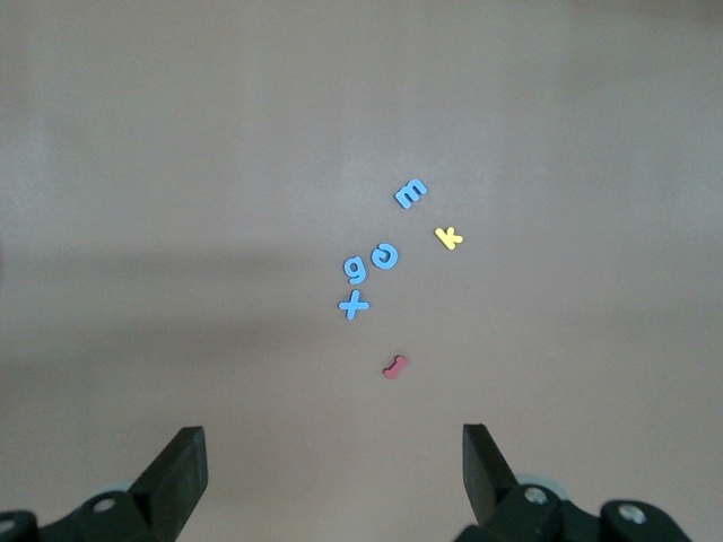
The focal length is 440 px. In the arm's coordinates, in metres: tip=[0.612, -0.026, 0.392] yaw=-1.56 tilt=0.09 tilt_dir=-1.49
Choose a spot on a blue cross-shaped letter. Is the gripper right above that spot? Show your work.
Blue cross-shaped letter: pixel (353, 305)
Where the gripper would land: (324, 286)
Offset right in the picture: about 0.037 m
Offset up in the picture: about -0.024 m
Picture right, in the arm's axes = (cos(yaw), sin(yaw)) = (cos(-1.56), sin(-1.56)) = (0.011, -1.000)
Picture up, in the arm's axes = (-sin(yaw), cos(yaw)) = (1.000, 0.011)
Move = offset right * picture right + offset up * picture up = 0.037 * (0.011, -1.000) + (-0.024) * (1.000, 0.011) = (-0.024, -0.037) m
New position = tip + move = (0.612, -0.026) + (-0.024, -0.037) = (0.588, -0.063) m
Distance to move = sqrt((-0.024)^2 + (-0.037)^2) = 0.044 m
Lined up (within 0.02 m)? 0.044 >= 0.02, so no
